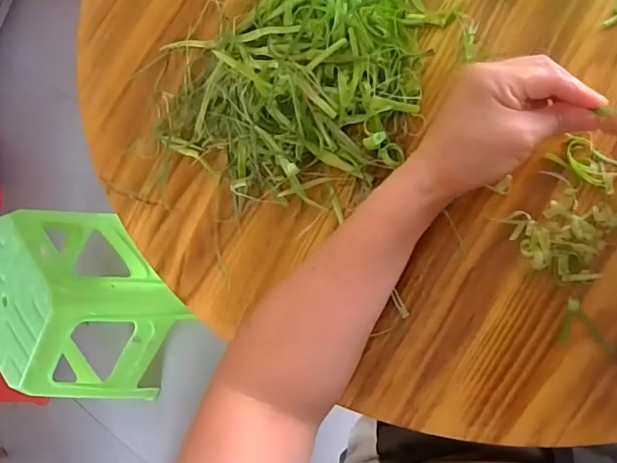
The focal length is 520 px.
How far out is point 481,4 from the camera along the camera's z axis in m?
0.359

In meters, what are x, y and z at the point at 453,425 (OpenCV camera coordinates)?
(0.095, 0.138, 0.334)

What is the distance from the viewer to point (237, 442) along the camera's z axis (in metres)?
0.297

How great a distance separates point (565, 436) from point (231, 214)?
1.002 feet

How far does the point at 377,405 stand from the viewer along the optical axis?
1.172ft

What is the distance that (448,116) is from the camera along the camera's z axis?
287 millimetres

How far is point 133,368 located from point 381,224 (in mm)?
999

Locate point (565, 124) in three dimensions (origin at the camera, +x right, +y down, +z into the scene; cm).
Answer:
(15.4, -6.5, 27.8)

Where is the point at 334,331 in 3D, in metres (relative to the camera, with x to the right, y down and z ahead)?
(0.016, 0.065, 0.333)

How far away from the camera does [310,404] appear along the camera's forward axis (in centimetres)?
33.8

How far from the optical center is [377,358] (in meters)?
0.359

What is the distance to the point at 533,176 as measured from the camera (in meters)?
0.334

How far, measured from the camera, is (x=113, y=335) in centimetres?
106.4

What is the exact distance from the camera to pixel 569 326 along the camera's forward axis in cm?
31.5
